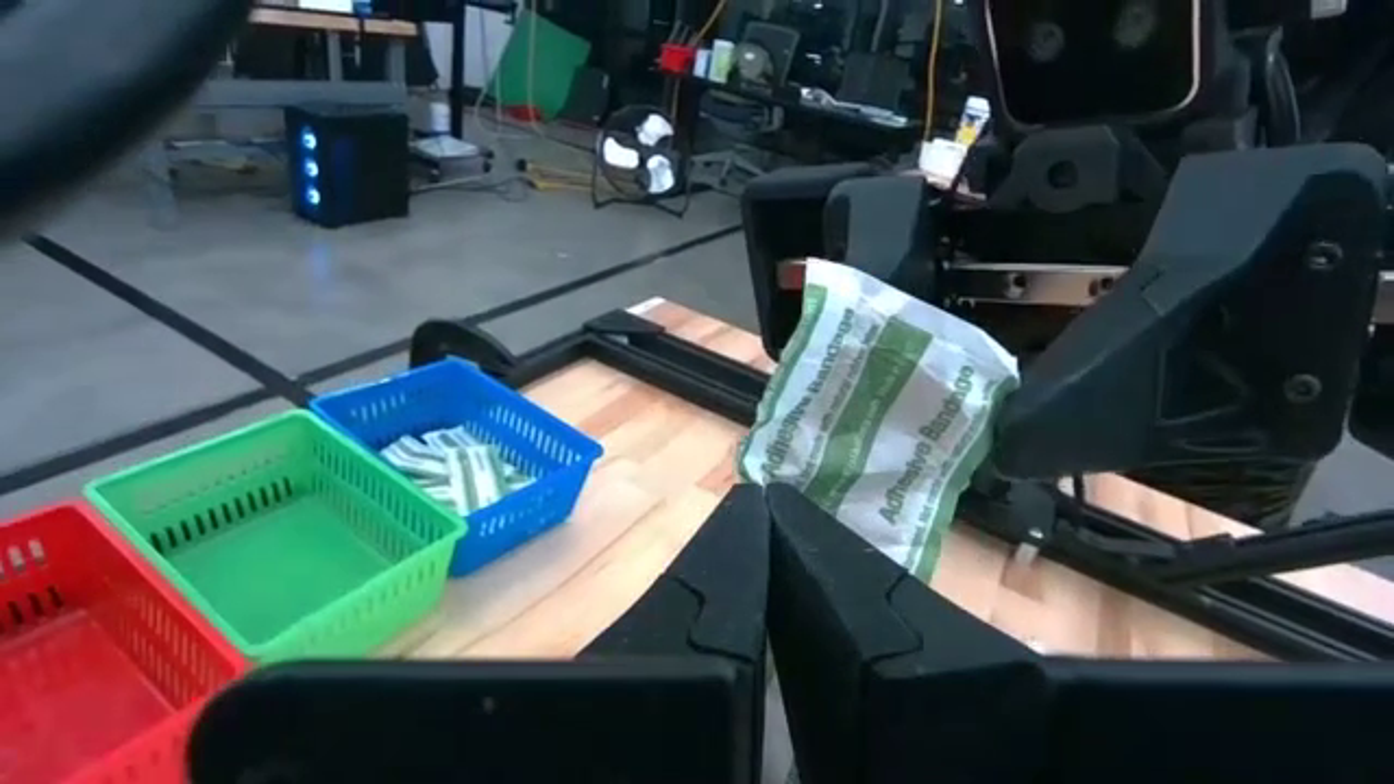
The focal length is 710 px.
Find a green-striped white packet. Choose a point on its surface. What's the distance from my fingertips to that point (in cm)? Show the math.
Where the fingertips would meet: at (767, 522), depth ~ 11.0 cm
Green-striped white packet: at (894, 380), depth ~ 10.2 cm
Forward = object depth - fingertip depth = 10.2 - 11.0 = -0.8 cm
Right of the fingertips ~ 1.8 cm
Down from the fingertips ~ -2.2 cm
Straight-line distance = sqrt(forward**2 + right**2 + down**2) = sqrt((-0.8)**2 + 1.8**2 + (-2.2)**2) = 3.0 cm
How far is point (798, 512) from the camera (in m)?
0.09
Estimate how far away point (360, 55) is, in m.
3.40
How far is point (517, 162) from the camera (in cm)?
478.5
